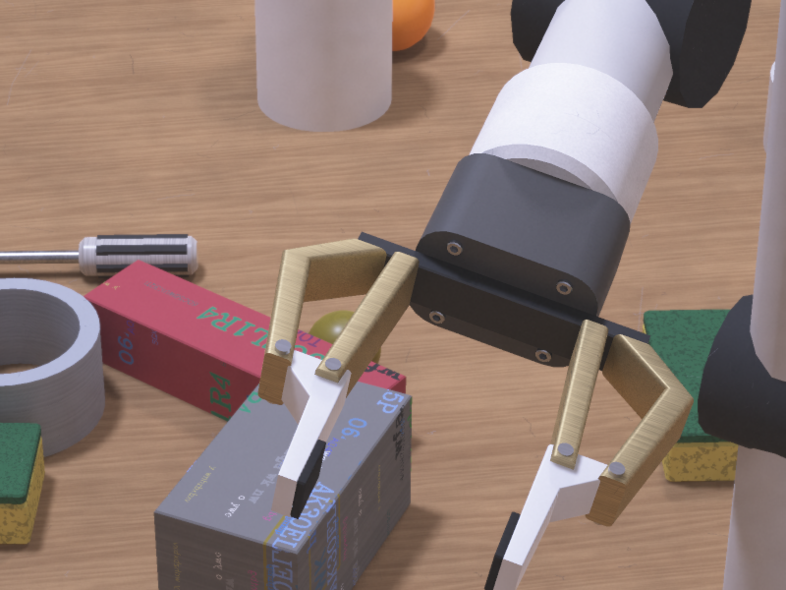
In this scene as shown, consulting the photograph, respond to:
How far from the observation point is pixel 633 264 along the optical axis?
1.384m

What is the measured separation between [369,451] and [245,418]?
0.210ft

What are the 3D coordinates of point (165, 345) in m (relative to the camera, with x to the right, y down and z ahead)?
(-0.117, 0.026, 1.259)

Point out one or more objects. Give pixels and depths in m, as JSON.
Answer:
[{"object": "screwdriver", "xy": [119, 254], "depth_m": 1.354}]

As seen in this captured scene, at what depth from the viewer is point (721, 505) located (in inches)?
47.42

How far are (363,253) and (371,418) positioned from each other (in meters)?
0.442

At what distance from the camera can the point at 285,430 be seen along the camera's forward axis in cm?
114.2

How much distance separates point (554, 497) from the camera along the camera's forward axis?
663mm

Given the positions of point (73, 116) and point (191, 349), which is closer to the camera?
point (191, 349)

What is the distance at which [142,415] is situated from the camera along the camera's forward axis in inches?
49.70

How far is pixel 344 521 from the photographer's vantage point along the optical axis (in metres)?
1.117

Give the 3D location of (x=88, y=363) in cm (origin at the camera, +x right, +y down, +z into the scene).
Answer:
(-15.3, 3.4, 123.0)

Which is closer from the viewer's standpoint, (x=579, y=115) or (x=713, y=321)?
(x=579, y=115)

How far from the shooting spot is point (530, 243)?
2.336 feet

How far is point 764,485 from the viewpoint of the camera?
0.960 m

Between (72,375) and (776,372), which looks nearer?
(776,372)

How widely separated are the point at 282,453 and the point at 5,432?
0.512 feet

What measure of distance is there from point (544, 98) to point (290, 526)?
1.258ft
